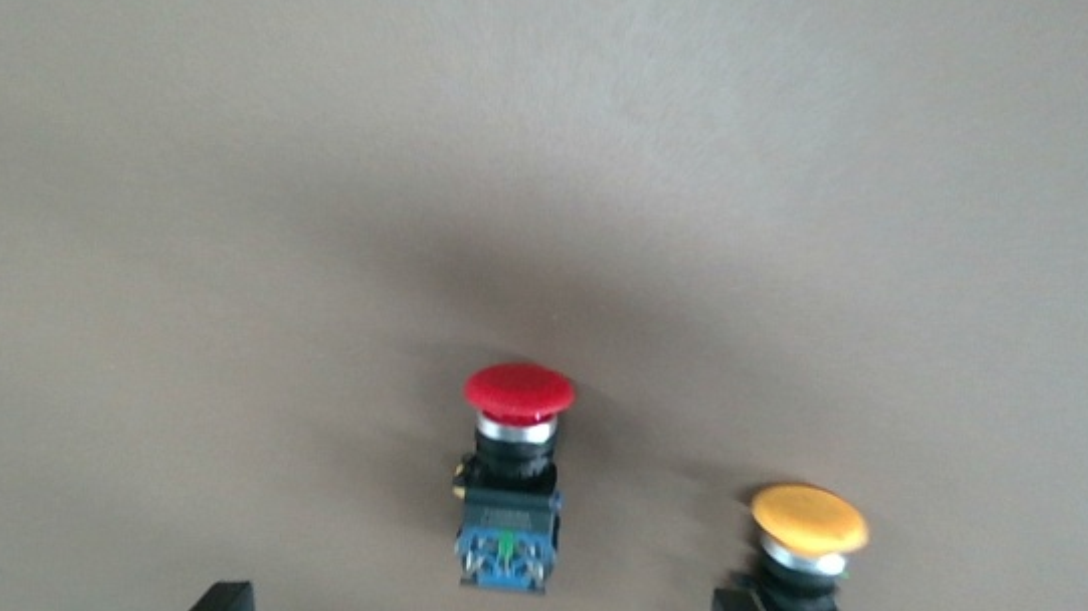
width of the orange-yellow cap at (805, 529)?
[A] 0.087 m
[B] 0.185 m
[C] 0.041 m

[C] 0.041 m

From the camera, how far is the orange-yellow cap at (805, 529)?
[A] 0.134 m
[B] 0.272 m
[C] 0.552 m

[B] 0.272 m

